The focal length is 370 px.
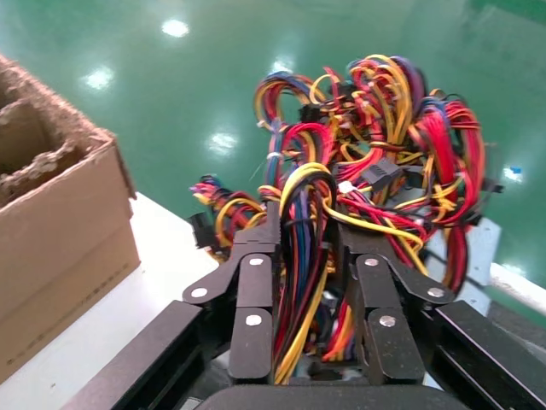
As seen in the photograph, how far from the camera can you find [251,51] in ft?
7.504

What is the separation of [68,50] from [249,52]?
983 millimetres

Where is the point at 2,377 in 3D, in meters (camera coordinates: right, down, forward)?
(-0.354, 0.226, 0.490)

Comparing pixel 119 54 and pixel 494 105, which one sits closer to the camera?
pixel 119 54

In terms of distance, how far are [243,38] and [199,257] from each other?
205.2cm

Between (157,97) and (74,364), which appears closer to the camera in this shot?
(74,364)

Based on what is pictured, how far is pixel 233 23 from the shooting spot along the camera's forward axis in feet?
8.013

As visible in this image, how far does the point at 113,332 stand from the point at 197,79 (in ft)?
5.650

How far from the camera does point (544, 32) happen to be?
3.474m

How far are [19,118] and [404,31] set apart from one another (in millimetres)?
3046

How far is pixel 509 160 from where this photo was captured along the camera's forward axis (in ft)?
7.266

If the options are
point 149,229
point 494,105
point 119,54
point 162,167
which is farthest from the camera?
point 494,105

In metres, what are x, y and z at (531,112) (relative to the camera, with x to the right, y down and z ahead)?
(1.846, -0.660, 2.586)

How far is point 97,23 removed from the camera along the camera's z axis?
216.2 centimetres

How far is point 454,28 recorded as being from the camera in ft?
10.297

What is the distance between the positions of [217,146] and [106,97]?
0.600 meters

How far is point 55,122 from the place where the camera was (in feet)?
1.514

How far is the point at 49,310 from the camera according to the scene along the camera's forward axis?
0.489m

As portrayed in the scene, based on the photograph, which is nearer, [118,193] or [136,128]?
[118,193]

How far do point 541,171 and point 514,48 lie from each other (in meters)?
1.563

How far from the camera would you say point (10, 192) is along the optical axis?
16.19 inches

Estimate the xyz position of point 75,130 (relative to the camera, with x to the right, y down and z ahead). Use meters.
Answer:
(-0.232, -0.088, 0.442)

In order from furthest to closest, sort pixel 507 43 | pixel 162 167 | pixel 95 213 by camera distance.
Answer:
1. pixel 507 43
2. pixel 162 167
3. pixel 95 213
